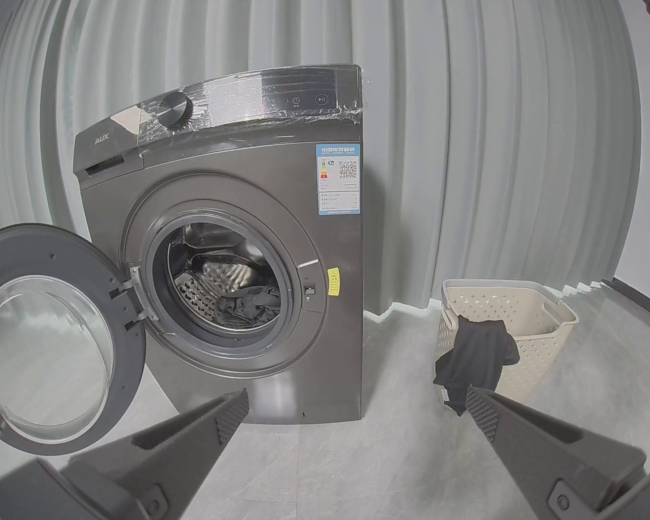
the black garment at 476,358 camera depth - 42.8 centimetres.
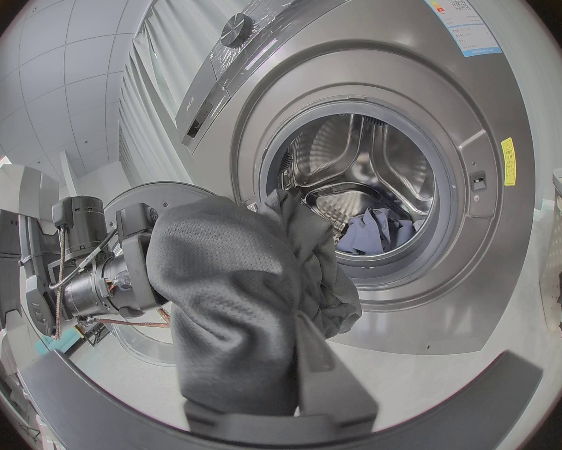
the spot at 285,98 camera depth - 19.8 centimetres.
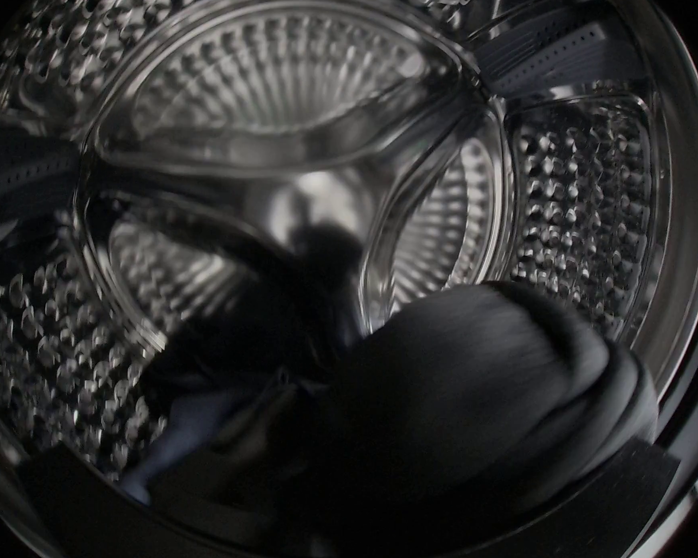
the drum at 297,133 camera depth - 13.1 centimetres.
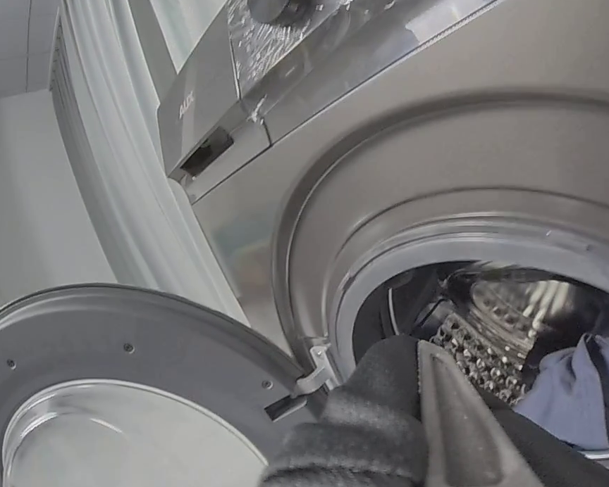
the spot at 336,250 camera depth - 28.0 centimetres.
